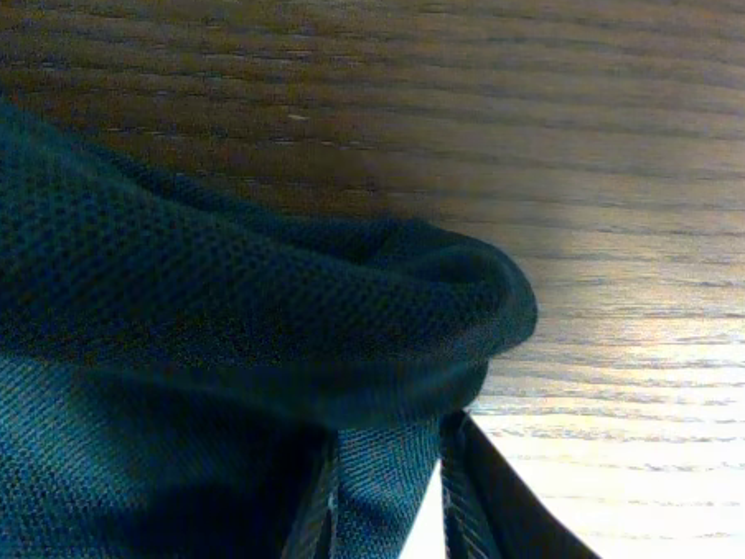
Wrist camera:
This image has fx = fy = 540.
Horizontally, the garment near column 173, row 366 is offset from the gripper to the left.
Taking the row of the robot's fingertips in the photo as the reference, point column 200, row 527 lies below it.
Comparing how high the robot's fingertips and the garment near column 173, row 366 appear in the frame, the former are lower.
